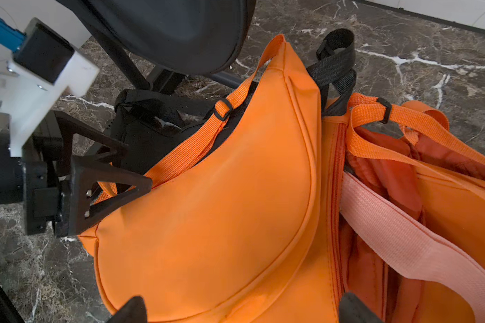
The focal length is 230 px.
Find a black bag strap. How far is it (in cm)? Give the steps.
Position in the image: (332, 70)
Endpoints: (329, 33), (334, 115)
Span in pixels = √((334 − 329)² + (115 − 33)²) = 82 px
Physical span ≈ 8.6 cm
Depth = focal length × physical span ÷ span in pixels = 230 × 8.6 ÷ 82 = 24.1 cm
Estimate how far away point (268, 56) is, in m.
0.27
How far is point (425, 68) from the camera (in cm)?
35.8
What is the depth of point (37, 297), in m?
0.34
